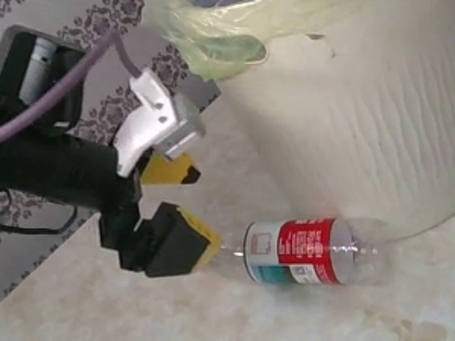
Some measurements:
depth margin point (88, 130) over the bottle seen at (311, 252) ... 35.4 cm
depth margin point (352, 201) over point (190, 244) ... 12.3 cm
measured depth of point (410, 279) ... 58.5 cm
